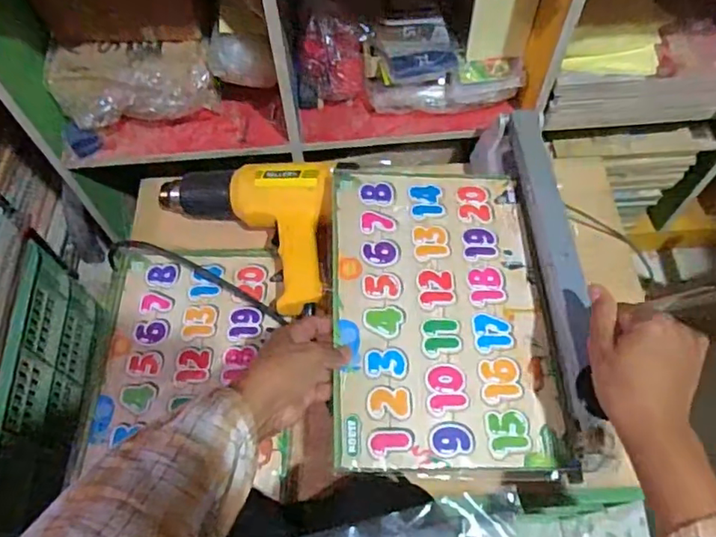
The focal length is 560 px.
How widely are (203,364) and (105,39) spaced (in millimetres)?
405

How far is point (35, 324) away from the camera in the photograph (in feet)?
2.37

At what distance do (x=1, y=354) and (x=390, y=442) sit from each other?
1.516ft

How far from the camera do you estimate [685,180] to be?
0.81m

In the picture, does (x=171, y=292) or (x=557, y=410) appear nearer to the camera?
(x=557, y=410)

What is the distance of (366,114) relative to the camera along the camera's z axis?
0.71m

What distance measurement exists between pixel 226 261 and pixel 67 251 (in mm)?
542

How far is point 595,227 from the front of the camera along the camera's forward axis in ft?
2.22

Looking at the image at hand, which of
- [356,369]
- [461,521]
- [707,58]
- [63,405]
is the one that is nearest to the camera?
[461,521]

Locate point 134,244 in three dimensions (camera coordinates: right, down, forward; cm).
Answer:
(-26.7, -2.9, 67.1)

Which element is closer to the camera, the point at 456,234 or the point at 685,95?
the point at 456,234

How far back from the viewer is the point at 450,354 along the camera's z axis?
1.694 feet

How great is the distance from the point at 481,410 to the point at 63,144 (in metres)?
0.58

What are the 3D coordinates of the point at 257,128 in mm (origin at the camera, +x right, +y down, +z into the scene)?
(-128, -179, 719)

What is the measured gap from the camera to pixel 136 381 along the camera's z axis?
60.7 cm

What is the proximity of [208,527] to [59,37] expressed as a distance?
583 mm

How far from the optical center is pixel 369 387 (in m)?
0.49

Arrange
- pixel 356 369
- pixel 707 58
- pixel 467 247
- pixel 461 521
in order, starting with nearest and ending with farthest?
pixel 461 521
pixel 356 369
pixel 467 247
pixel 707 58

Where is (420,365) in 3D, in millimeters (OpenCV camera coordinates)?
(56, 88, 508)

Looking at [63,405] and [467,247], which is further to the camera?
[63,405]

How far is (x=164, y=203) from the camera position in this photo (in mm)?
720

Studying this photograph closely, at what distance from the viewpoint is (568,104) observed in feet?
2.17

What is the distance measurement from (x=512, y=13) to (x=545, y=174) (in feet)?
0.70
